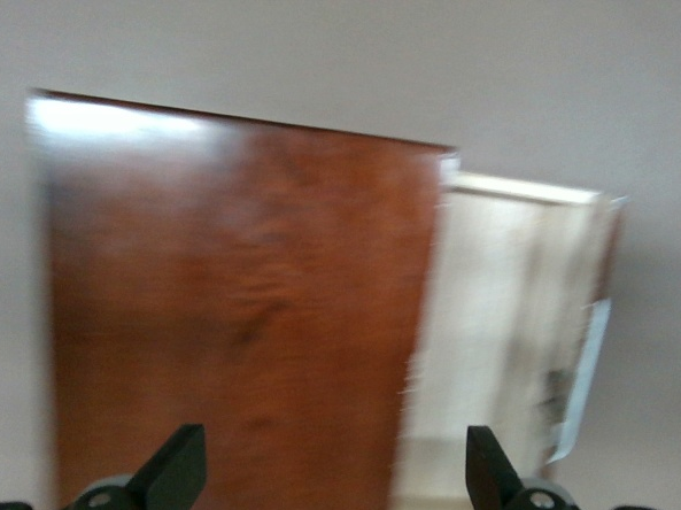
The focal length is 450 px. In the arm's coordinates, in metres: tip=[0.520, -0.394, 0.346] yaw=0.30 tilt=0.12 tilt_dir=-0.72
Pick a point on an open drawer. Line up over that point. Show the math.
Open drawer: pixel (508, 344)
Going straight down, the gripper lands at: (334, 332)
Error right in the image ≈ 0.171 m
Error up in the image ≈ -0.058 m
Image right, in the arm's axes = (cos(yaw), sin(yaw)) = (cos(0.30), sin(0.30)) = (0.955, 0.296)
Image up, in the arm's axes = (-sin(yaw), cos(yaw)) = (-0.296, 0.955)
Move = error right × image right + error up × image up = 0.171 × (0.955, 0.296) + (-0.058) × (-0.296, 0.955) = (0.180, -0.005) m
Target = tip + move = (0.520, -0.394) + (0.180, -0.005) = (0.700, -0.399) m
Length of the move = √(0.180² + (-0.005)²) = 0.180 m
Already lined up (within 0.02 m)? 0.180 ≥ 0.02, so no
